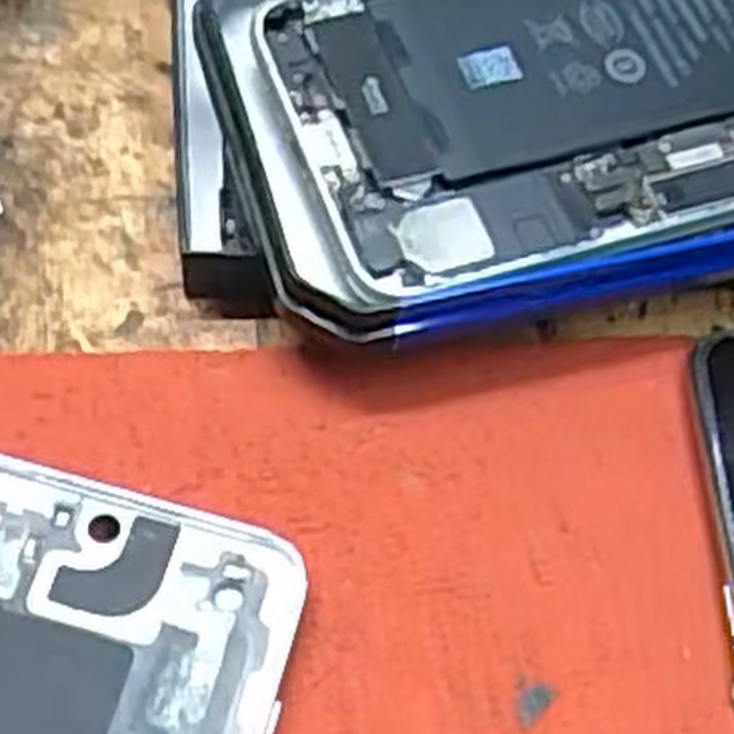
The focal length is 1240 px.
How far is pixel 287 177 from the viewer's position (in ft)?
0.806

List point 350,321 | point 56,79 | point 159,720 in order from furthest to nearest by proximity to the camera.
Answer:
point 56,79 > point 350,321 > point 159,720

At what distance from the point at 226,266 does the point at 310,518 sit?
0.055 meters

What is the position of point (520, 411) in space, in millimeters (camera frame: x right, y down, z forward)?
(31, 9, 252)

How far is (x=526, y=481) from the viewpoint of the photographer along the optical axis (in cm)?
24.4

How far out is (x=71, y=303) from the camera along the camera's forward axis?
25.9 centimetres

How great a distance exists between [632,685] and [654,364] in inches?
2.72

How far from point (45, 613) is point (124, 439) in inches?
1.55

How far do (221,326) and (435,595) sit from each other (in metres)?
0.073

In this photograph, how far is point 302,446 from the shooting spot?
0.243m

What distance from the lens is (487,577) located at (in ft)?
0.766

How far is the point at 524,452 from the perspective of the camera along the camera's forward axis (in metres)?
0.246

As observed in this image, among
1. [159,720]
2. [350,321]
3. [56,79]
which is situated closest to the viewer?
[159,720]

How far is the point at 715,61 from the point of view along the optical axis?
0.265 m

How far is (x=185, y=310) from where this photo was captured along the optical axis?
0.857ft

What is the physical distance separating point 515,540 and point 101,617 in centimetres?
7.9

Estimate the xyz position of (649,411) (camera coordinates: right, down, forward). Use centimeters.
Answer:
(5.8, 0.9, 25.3)

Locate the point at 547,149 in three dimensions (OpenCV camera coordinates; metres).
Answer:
(0.036, -0.043, 0.252)

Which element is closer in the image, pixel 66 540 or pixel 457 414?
pixel 66 540

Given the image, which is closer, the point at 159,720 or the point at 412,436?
the point at 159,720

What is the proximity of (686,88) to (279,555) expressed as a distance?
0.419 feet

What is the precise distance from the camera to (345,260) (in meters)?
0.233

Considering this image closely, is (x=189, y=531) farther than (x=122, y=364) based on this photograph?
No
